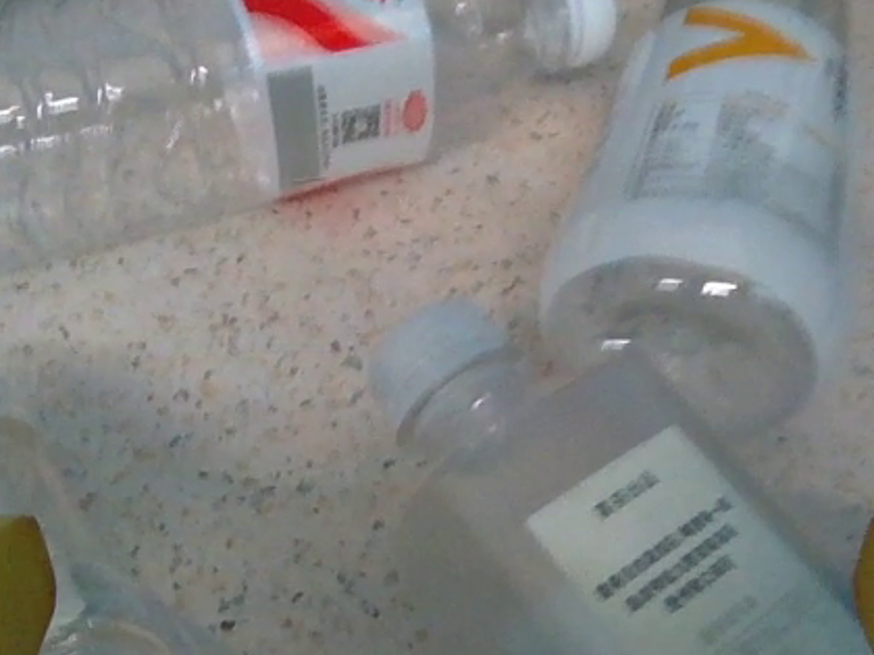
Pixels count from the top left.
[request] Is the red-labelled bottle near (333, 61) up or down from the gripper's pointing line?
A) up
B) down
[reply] A
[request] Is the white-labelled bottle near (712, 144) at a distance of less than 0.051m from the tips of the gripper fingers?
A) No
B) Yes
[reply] A
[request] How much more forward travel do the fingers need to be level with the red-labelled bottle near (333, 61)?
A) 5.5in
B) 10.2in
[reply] A
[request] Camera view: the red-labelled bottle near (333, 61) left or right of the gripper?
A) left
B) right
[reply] A
